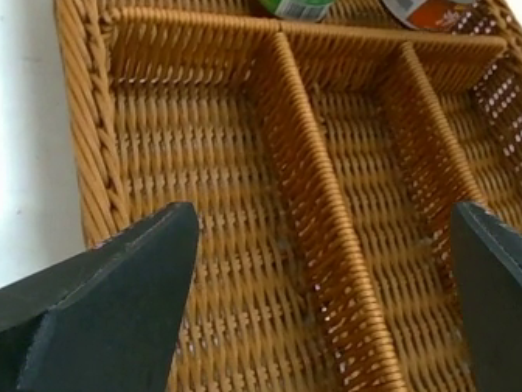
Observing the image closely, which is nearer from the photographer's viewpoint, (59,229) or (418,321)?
(59,229)

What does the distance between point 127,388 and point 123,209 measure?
13.7 cm

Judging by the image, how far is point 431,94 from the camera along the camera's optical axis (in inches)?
13.16

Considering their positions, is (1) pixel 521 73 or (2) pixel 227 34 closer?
(2) pixel 227 34

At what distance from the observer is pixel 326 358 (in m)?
0.290

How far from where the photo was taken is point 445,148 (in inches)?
12.74

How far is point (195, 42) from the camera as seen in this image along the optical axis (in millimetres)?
309

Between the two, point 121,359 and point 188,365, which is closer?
point 121,359

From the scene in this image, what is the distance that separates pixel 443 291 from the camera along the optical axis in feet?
1.088

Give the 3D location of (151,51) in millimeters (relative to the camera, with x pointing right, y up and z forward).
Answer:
(-54, 73, 309)

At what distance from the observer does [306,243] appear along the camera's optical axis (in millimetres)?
301

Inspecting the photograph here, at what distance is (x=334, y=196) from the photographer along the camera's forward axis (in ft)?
0.903

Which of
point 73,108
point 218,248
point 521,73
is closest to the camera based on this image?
point 73,108

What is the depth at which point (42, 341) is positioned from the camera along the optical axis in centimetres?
8.1

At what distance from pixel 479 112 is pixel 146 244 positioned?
350mm

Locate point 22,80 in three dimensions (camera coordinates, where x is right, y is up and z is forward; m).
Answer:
(-0.120, 0.060, 0.322)

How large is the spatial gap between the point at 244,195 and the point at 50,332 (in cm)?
23.9

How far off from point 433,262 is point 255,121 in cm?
12.8

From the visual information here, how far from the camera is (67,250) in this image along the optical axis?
0.944ft

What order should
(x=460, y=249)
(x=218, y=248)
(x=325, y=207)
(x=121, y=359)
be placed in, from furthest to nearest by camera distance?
(x=218, y=248) > (x=325, y=207) > (x=460, y=249) > (x=121, y=359)

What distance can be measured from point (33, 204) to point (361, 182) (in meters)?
0.172

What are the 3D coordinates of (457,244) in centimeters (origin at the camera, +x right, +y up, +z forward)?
(4.4, -1.1, 13.3)

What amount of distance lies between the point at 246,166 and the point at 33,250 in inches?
4.34
